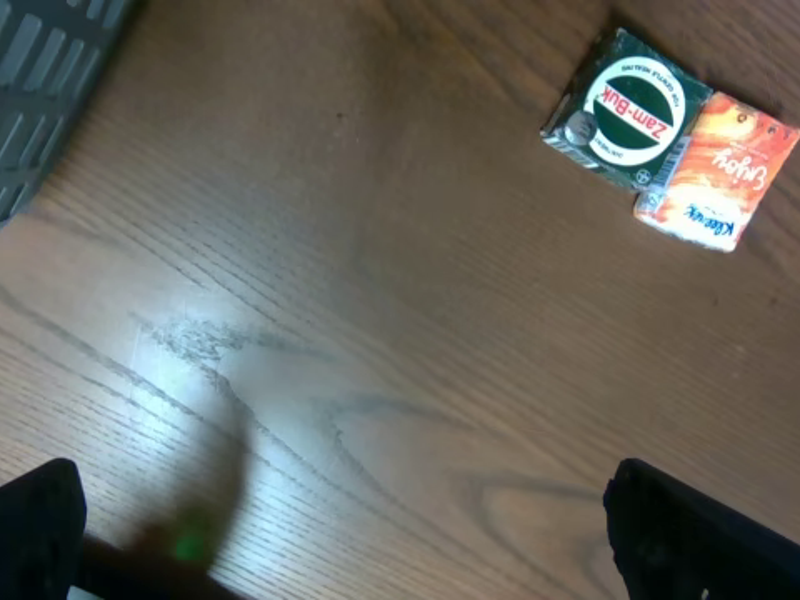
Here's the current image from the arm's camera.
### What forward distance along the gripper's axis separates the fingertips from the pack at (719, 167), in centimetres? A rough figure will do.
About 22 centimetres along the axis.

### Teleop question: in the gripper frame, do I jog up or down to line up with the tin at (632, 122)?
The gripper should go up.

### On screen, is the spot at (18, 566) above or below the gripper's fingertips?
In the picture, the spot at (18, 566) is below the gripper's fingertips.

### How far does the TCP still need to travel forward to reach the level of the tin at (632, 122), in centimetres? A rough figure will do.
Roughly 23 centimetres ahead of the tips.

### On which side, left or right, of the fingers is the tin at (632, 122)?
Pretty sure it's right.

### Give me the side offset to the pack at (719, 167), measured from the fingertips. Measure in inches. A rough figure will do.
About 8 inches to the right, I think.

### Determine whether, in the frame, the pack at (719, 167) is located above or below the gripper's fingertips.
The pack at (719, 167) appears above the gripper's fingertips in the frame.

